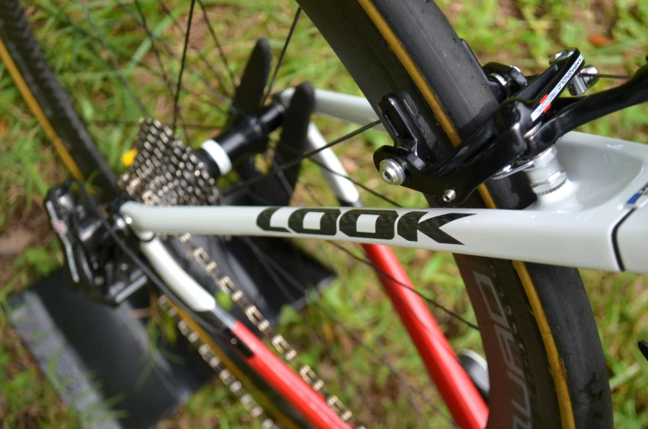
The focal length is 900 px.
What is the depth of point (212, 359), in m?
0.72
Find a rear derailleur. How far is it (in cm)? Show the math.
Position in the image: (92, 245)
Endpoints: (58, 186), (122, 299)
Span in pixels = sqrt((122 - 58)^2 + (299 - 186)^2) = 130 px
Actual span ≈ 9.5 cm
Depth = focal length * actual span / span in pixels = 900 * 9.5 / 130 = 65.8 cm
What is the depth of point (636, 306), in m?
0.80
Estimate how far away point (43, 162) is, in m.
0.82
